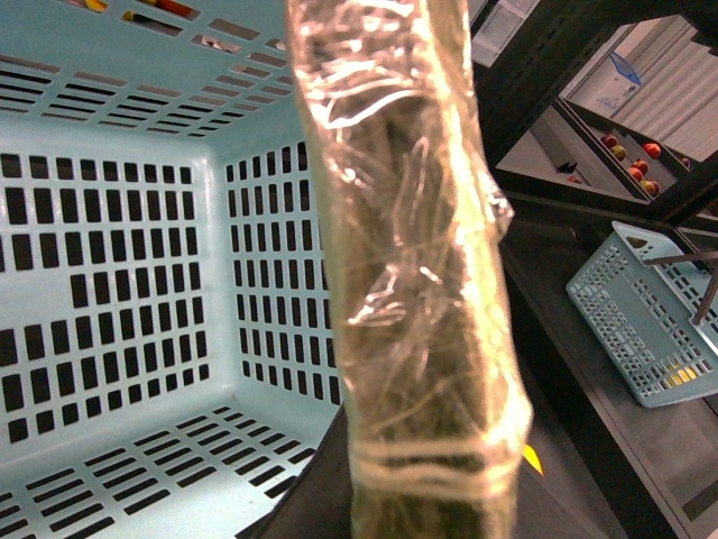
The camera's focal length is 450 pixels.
Prompt: does the surface at (219, 486) sit closer to the lens than the surface at (189, 377) does
Response: yes

Prompt: How far back from the lens is the surface at (109, 185)? Round it.
Response: 11 inches

Prompt: Which has more distance from the camera: the surface at (187, 449) or the surface at (212, 26)?
Response: the surface at (187, 449)

Prompt: depth from camera for the surface at (157, 110)
Round it.
Response: 10 inches

